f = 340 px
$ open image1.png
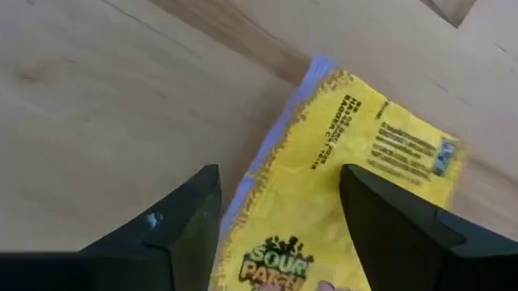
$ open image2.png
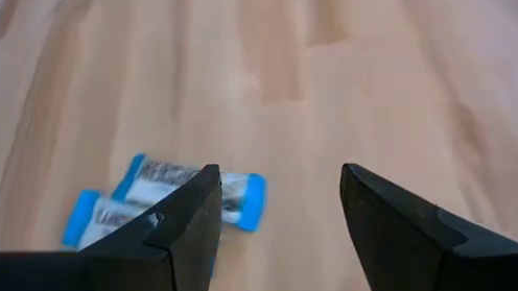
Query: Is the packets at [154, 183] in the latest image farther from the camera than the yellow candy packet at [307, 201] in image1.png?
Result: Yes
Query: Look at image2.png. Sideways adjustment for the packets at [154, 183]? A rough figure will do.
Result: Left 7 cm
